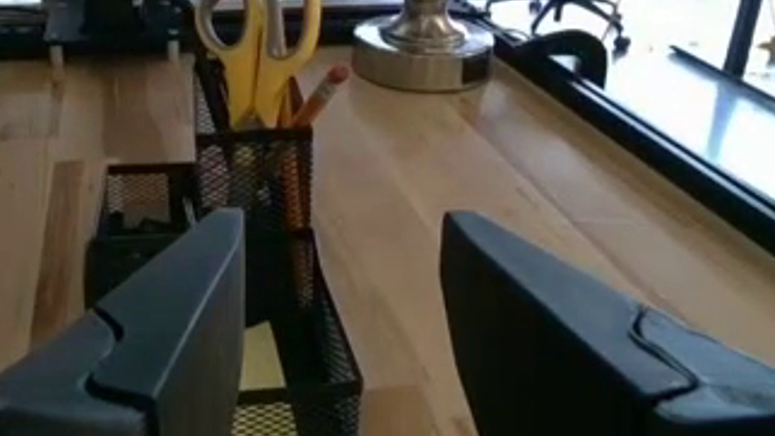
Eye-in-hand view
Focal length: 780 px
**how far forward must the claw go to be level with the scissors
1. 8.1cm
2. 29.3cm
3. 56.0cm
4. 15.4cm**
2

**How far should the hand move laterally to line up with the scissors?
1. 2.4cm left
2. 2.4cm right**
1

